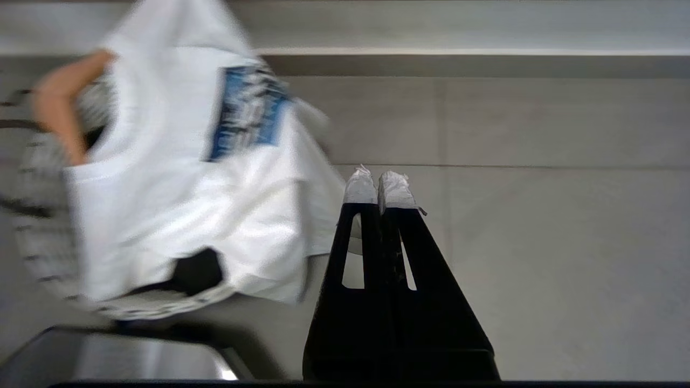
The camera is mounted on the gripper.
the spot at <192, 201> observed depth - 39.9 cm
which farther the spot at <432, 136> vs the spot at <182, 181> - The spot at <432, 136>
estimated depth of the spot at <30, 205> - 44.0 cm
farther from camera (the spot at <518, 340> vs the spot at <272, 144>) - The spot at <518, 340>
